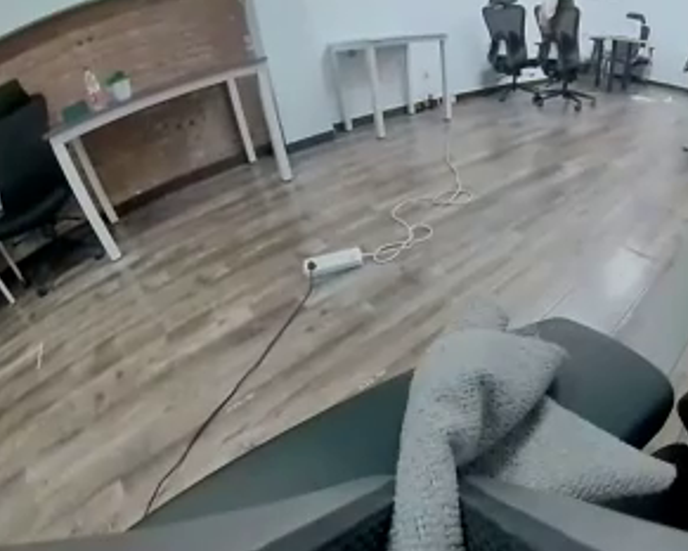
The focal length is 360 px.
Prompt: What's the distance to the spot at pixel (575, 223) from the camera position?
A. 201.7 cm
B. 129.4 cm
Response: B

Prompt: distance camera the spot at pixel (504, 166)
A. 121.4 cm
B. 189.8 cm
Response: B

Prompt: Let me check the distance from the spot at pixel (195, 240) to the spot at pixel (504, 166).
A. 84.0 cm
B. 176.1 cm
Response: B

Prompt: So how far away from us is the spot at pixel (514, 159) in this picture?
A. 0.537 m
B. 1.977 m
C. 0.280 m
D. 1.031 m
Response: B

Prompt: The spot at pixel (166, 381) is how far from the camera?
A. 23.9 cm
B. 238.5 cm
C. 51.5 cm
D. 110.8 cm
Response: D

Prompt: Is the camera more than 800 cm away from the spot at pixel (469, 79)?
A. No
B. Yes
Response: A

